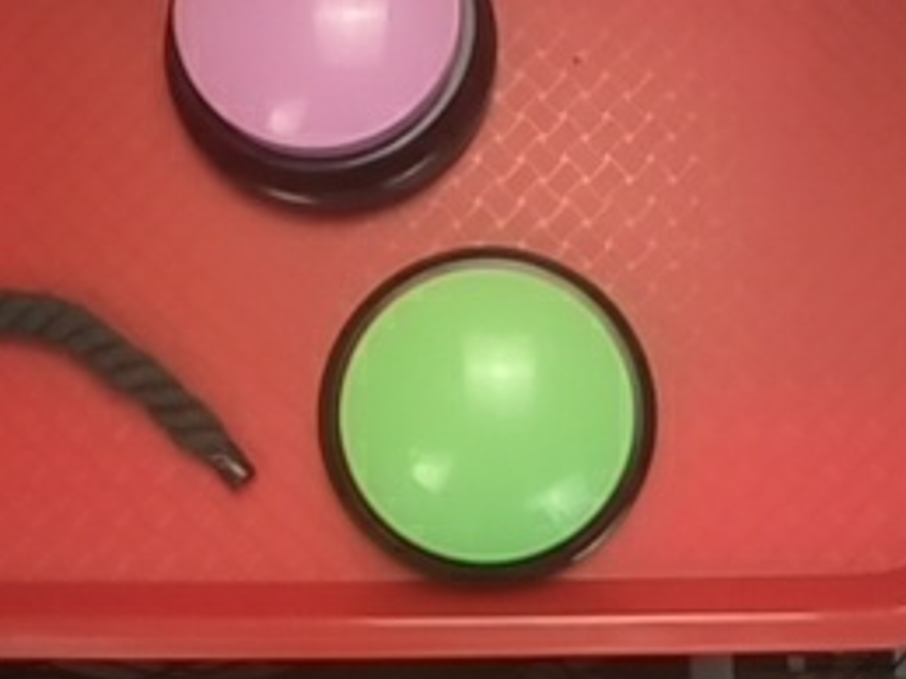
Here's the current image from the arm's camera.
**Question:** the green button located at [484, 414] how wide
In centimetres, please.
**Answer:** 7.8

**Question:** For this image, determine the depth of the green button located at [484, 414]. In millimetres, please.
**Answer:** 271

